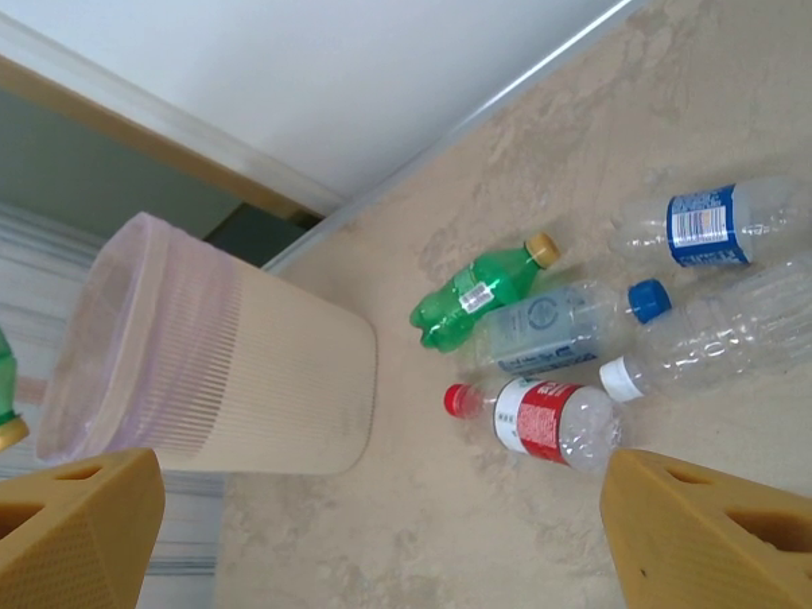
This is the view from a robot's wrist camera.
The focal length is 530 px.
What distance lies between the light blue label seen at (x=702, y=237) and the tips of the gripper?
=> around 35.4 cm
Whether the green bottle seen at (x=498, y=279) is to the gripper's right.
=> yes
28 cm forward along the gripper axis — would that still leave it short of the green bottle seen at (x=498, y=279)?
=> yes
